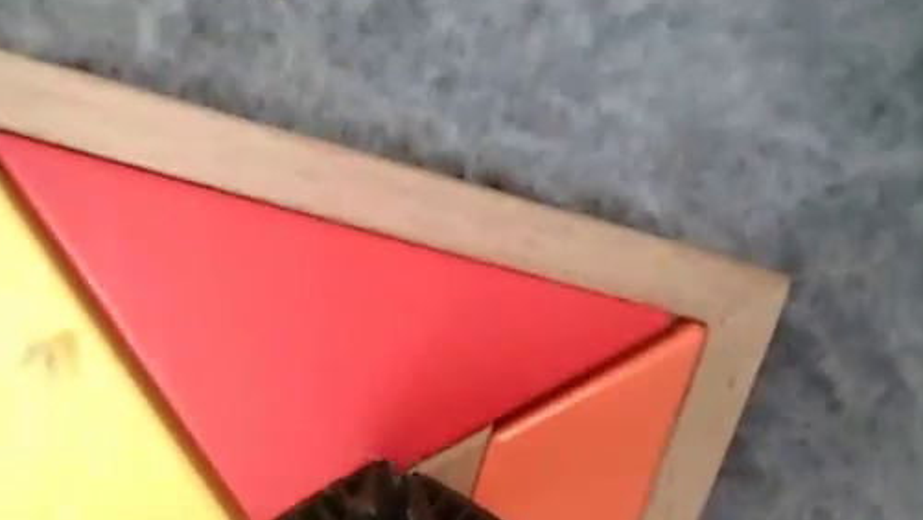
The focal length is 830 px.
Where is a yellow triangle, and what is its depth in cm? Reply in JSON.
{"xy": [76, 519], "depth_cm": 12.4}
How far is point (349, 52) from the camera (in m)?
0.12
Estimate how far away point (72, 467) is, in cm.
12.2
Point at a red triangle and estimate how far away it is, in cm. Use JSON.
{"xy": [314, 347], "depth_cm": 12.0}
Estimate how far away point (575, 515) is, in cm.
12.8
